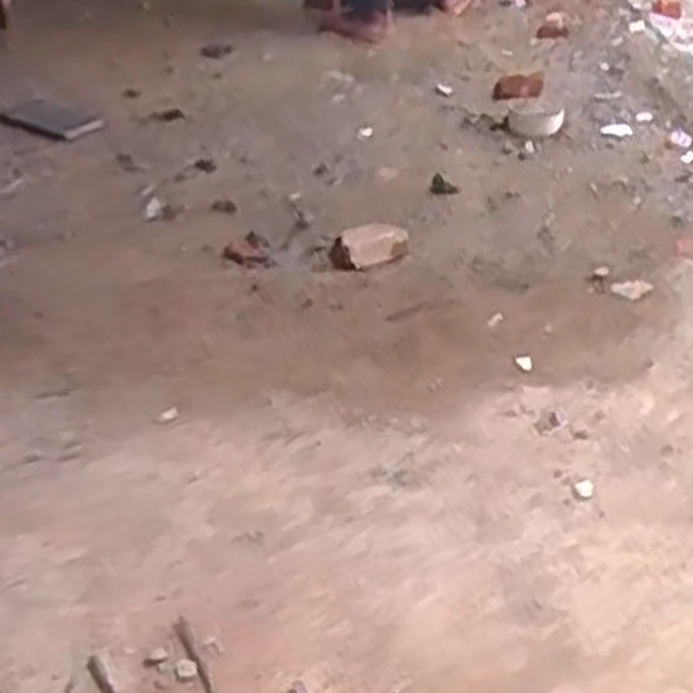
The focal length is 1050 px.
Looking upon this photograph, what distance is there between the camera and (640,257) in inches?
64.65

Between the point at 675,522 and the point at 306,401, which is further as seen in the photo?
the point at 306,401

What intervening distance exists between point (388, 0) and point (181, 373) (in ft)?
4.91

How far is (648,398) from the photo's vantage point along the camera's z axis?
1.36 metres

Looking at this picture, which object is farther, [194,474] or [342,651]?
[194,474]

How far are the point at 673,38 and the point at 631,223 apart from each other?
0.96 meters

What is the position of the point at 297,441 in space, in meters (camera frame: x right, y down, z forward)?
(-0.060, 0.115, 1.275)

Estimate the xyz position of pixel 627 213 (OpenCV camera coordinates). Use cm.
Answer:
(48.7, -23.0, 179.2)

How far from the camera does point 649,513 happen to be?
118.4 cm

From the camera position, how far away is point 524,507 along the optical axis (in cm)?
119.0

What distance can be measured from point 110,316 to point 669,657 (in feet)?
2.72

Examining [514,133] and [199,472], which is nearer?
[199,472]

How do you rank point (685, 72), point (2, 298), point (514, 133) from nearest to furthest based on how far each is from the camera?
point (2, 298)
point (514, 133)
point (685, 72)

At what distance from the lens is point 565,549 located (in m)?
1.14

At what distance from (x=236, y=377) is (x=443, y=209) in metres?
0.58

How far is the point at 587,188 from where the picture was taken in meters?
1.86

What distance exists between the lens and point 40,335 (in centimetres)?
138.9

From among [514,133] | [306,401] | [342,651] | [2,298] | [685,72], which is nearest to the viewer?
[342,651]

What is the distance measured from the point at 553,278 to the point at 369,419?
450 millimetres

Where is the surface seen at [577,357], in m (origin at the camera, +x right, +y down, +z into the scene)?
(0.319, 0.015, 1.425)

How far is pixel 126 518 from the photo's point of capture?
1.18m

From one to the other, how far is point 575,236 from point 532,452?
0.56 m

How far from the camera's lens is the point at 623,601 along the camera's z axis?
1.07 metres
